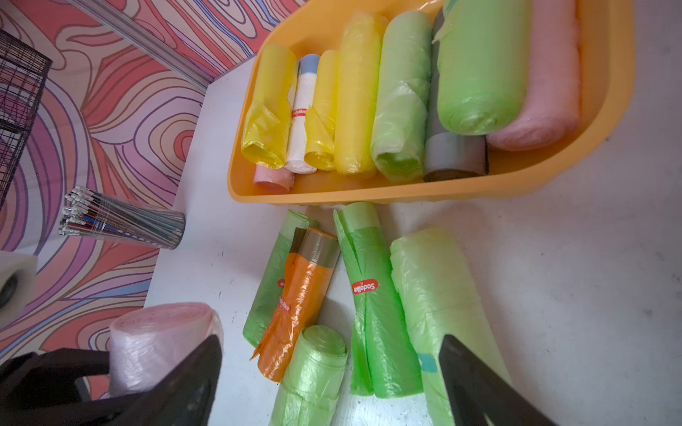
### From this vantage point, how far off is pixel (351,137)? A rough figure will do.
24 cm

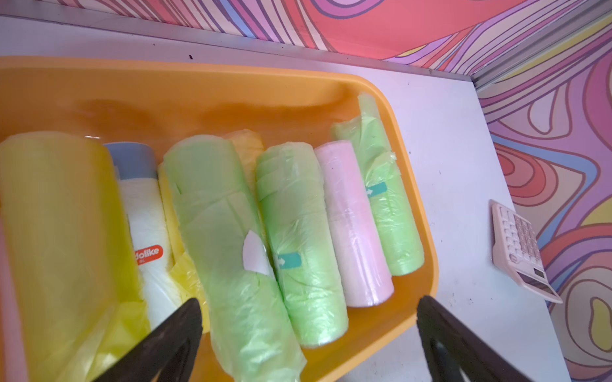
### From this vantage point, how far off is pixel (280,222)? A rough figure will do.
16 cm

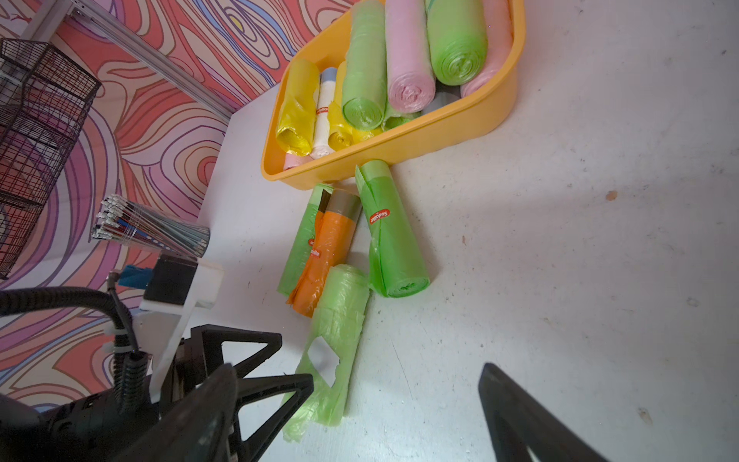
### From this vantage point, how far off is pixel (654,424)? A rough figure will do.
15 cm

